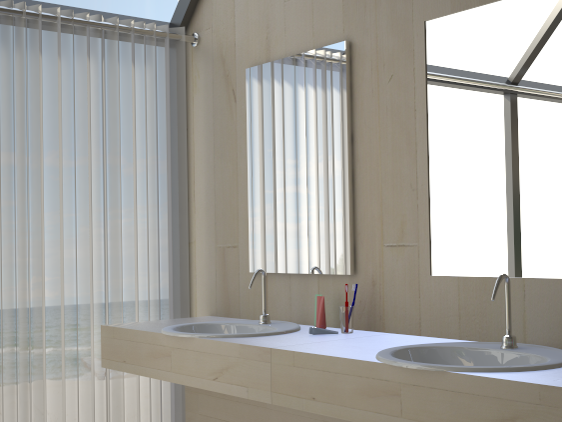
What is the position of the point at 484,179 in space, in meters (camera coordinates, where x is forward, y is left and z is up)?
(2.78, -0.65, 0.10)

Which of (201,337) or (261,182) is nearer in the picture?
(201,337)

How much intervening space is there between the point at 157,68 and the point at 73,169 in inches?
25.5

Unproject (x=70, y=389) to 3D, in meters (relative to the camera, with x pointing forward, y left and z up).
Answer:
(3.75, 0.88, -0.74)

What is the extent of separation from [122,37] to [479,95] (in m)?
1.83

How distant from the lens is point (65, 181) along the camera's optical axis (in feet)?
12.4

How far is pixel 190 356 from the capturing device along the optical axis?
3.18 meters

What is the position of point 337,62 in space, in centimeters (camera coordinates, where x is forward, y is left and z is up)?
(332, -21, 56)

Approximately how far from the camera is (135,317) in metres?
3.92

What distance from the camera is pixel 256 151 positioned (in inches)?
147

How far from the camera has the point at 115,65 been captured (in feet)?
12.8

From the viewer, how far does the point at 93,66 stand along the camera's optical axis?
3.89 m

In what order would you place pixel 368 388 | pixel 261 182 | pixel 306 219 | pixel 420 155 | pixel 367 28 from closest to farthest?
pixel 368 388
pixel 420 155
pixel 367 28
pixel 306 219
pixel 261 182

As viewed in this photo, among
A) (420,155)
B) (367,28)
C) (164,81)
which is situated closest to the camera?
(420,155)

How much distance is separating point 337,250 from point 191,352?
2.15 feet

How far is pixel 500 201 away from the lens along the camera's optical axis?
2.72m

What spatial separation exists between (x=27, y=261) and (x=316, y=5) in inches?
60.8

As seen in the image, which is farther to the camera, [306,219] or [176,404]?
[176,404]

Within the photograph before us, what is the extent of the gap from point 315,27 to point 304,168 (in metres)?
0.55

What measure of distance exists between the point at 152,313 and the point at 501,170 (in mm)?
1895

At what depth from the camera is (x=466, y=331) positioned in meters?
2.83

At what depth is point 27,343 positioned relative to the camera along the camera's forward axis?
11.9 ft

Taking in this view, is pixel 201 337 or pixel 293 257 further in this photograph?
pixel 293 257
